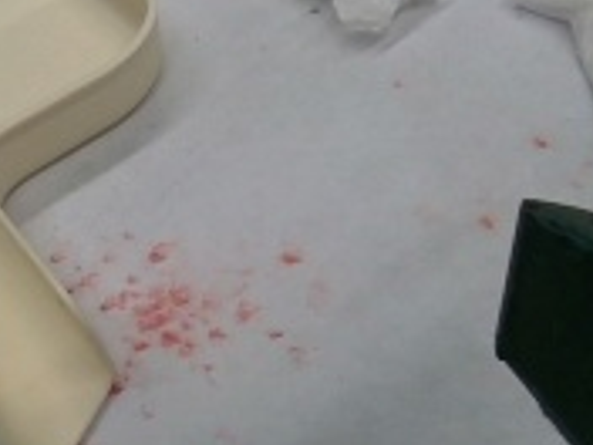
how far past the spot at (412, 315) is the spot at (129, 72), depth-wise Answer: The spot at (129, 72) is 1.6 inches farther back.
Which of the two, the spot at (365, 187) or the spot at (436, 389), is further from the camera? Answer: The spot at (365, 187) is farther.
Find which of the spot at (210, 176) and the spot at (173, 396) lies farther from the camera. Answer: The spot at (210, 176).
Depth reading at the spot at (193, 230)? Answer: It's about 7.1 inches away.
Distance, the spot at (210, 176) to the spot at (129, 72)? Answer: The distance is about 1.5 inches.
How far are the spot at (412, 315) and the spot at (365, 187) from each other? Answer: Estimated: 1.5 inches.
